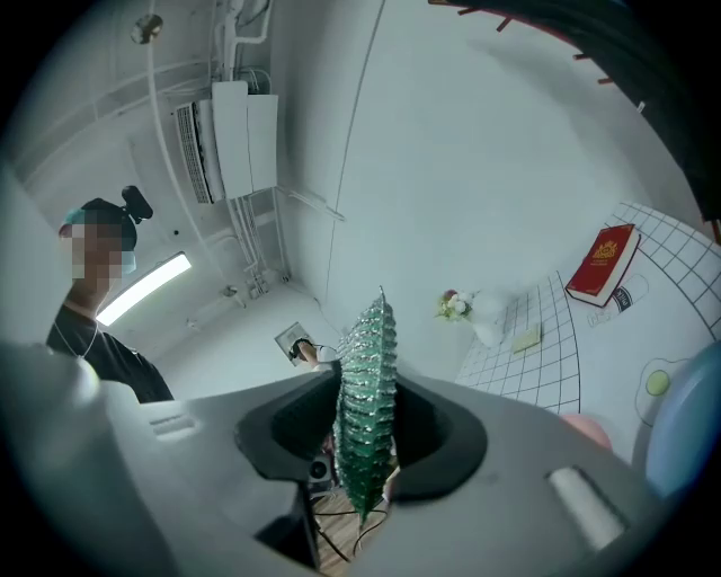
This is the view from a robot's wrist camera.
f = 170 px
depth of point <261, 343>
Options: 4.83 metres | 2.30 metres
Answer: 2.30 metres
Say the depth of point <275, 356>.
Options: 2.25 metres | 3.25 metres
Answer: 2.25 metres
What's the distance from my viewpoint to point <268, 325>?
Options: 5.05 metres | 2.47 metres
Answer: 2.47 metres
